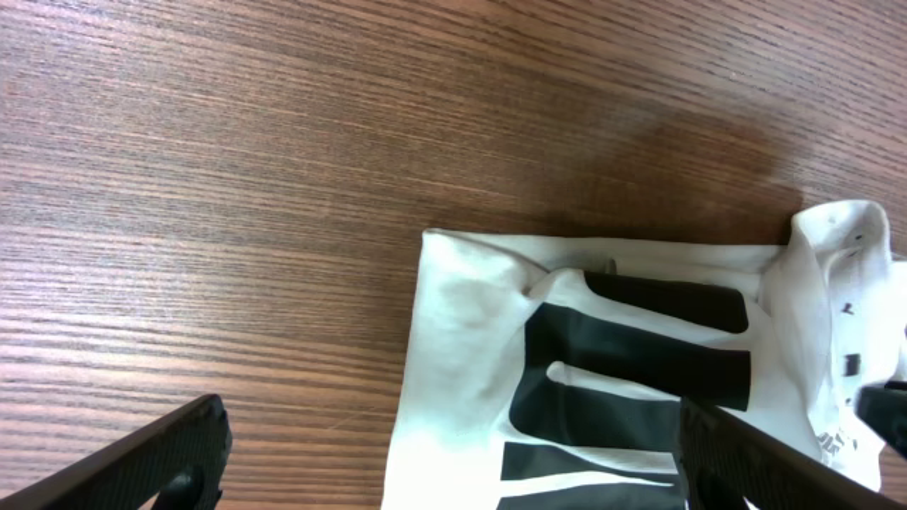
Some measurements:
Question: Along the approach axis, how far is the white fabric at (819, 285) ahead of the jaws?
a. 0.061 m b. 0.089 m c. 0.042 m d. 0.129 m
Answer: b. 0.089 m

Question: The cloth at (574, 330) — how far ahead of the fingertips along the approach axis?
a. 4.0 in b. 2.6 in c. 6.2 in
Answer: b. 2.6 in

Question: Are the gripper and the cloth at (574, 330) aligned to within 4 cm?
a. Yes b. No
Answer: b. No

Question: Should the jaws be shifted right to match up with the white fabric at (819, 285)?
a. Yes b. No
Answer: a. Yes

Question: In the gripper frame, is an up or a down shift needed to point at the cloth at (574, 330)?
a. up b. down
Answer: b. down

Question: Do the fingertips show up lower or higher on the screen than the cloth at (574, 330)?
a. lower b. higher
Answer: a. lower

